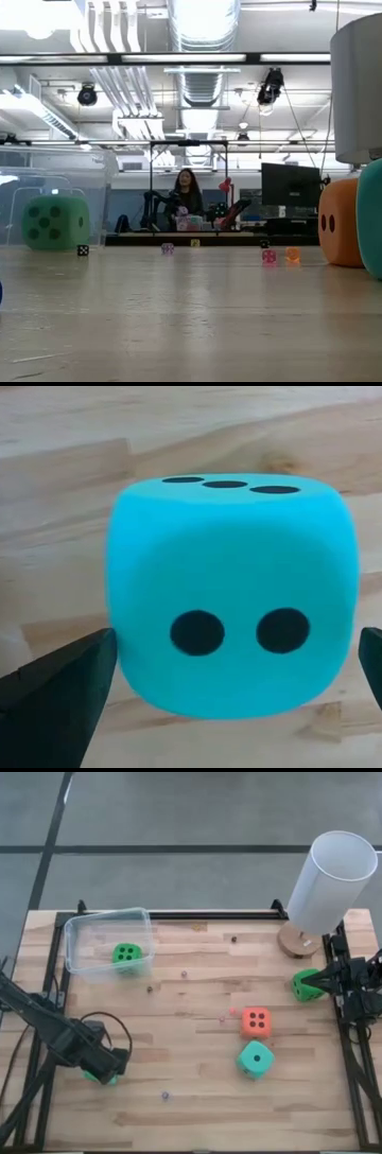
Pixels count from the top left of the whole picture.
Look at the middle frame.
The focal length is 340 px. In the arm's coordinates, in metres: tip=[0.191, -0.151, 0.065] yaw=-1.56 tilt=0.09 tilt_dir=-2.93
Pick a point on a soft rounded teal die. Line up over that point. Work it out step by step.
Soft rounded teal die: at (231, 593)
Going straight down, the gripper lands at: (240, 639)
Gap right in the image: about -0.005 m
Gap up in the image: about 0.021 m
Image right, in the arm's axes = (cos(yaw), sin(yaw)) = (cos(-1.56), sin(-1.56)) = (0.011, -1.000)
Image up, in the arm's axes = (-sin(yaw), cos(yaw)) = (1.000, 0.011)
Move = gap right * image right + gap up * image up = -0.005 * (0.011, -1.000) + 0.021 * (1.000, 0.011) = (0.021, 0.005) m
Goal = tip + move = (0.191, -0.151) + (0.021, 0.005) = (0.212, -0.146) m
Distance to move = sqrt(0.021^2 + 0.005^2) = 0.022 m
Lined up before moving (within 0.02 m)? 0.022 >= 0.02, so no
